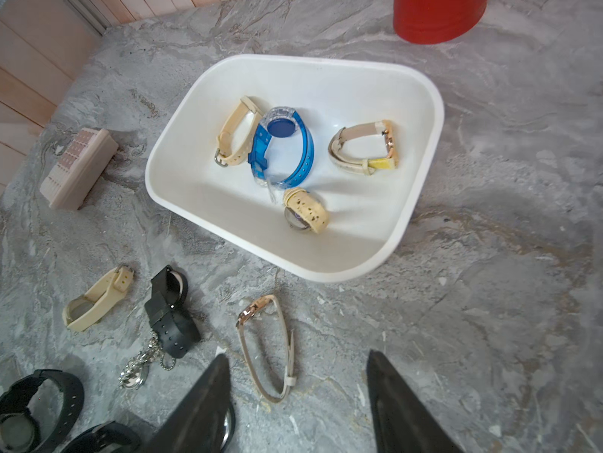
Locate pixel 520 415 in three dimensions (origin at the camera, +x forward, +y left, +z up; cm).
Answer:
(15.8, -13.6, -10.9)

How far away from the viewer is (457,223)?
0.672ft

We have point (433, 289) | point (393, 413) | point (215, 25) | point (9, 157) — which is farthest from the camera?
point (9, 157)

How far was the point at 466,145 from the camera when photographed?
22.3 cm

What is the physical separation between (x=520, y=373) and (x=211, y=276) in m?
0.260

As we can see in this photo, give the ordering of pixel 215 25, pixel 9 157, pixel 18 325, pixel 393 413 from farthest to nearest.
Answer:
pixel 9 157
pixel 215 25
pixel 18 325
pixel 393 413

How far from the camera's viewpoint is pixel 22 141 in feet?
1.691

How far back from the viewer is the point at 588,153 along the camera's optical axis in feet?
0.627

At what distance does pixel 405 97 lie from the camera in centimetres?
19.6

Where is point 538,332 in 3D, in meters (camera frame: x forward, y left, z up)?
(0.167, -0.157, -0.065)

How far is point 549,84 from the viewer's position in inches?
8.53

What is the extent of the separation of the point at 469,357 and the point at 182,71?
52.2cm

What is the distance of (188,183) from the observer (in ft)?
0.925

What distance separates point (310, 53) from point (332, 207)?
0.714 ft

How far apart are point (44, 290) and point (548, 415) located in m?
0.547

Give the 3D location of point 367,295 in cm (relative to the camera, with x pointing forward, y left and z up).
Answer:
(21.0, -5.4, -5.3)

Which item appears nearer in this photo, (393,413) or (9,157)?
(393,413)

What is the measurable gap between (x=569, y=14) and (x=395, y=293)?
29.0 centimetres

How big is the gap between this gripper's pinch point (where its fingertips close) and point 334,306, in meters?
0.124

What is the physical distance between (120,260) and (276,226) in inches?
8.65

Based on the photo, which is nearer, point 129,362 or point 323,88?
point 323,88

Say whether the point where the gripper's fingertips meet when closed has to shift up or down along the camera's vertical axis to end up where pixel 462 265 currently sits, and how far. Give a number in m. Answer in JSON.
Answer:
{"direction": "up", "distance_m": 0.022}

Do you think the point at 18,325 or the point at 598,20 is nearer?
the point at 598,20

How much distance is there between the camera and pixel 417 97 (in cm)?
18.8

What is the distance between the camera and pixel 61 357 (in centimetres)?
30.1

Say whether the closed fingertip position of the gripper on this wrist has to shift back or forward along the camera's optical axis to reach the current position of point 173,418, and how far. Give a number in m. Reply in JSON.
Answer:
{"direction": "back", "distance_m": 0.029}

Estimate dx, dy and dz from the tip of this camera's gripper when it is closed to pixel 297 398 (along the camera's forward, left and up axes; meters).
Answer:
(0.106, 0.004, -0.078)
